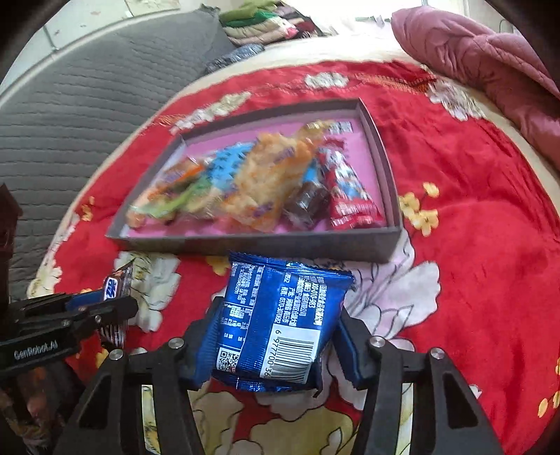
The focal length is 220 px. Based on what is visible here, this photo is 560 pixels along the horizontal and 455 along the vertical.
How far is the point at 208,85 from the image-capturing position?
613 mm

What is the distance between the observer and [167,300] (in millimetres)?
167

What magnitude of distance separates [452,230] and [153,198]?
0.286m

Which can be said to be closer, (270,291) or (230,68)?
(270,291)

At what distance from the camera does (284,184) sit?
15.5 cm

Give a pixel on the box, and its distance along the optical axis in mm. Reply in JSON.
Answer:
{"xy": [262, 245], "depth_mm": 148}

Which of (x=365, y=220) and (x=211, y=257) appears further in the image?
(x=211, y=257)

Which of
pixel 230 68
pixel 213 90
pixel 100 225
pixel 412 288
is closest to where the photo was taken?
pixel 412 288

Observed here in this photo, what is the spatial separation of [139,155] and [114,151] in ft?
1.149

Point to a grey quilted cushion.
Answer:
[69, 123]

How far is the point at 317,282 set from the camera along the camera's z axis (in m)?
0.101

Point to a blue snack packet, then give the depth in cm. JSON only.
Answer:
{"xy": [280, 301], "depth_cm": 9.7}

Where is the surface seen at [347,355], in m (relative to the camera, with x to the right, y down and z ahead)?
(0.029, 0.046, 0.077)

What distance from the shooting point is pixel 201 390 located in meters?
0.114

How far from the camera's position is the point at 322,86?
1.066 feet

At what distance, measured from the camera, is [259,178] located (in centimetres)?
15.8

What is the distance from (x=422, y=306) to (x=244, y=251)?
0.129 m

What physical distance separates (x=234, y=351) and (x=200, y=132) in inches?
13.62

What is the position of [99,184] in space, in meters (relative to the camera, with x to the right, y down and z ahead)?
(-0.415, -0.141, 0.359)

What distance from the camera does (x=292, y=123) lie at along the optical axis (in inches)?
10.79
